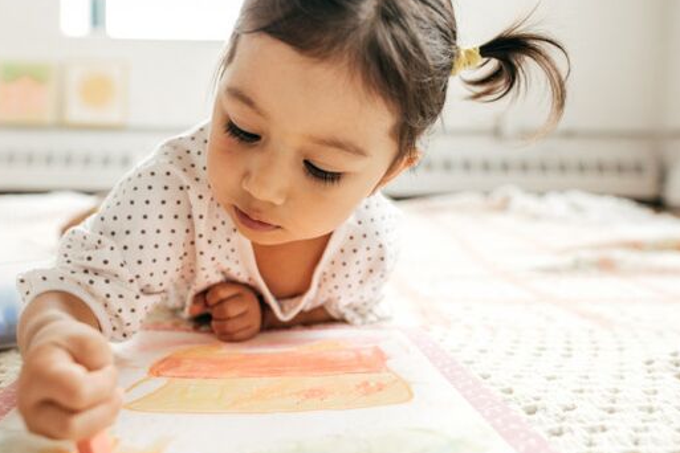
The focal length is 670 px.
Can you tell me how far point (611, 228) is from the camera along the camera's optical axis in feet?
5.60

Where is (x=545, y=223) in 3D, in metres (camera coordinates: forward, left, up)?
(1.85, -0.55, 0.01)

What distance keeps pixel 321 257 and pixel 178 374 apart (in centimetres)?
23

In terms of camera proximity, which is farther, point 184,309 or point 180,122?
point 180,122

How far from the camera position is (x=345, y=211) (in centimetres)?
58

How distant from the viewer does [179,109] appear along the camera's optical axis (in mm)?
2626

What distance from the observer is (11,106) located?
2517 mm

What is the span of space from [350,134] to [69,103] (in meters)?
2.33

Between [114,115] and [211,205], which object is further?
[114,115]

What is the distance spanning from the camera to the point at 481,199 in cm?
220

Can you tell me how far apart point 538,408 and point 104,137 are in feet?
7.91

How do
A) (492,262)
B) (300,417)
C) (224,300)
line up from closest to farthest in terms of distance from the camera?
(300,417), (224,300), (492,262)

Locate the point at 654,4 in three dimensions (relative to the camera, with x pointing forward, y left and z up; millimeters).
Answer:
(2730, -1240, 881)

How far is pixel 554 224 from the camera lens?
182 cm

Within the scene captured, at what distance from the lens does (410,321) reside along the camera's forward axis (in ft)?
2.51

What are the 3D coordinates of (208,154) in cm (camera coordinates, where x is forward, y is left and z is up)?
(55, 11, 6)

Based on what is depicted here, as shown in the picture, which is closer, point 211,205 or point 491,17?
point 211,205

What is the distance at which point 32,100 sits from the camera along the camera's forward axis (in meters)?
2.53

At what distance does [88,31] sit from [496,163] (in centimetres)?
175

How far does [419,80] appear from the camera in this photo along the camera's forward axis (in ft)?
1.86

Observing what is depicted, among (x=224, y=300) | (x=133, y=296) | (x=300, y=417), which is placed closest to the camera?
(x=300, y=417)

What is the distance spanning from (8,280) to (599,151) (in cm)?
257

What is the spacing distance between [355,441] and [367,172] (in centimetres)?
23
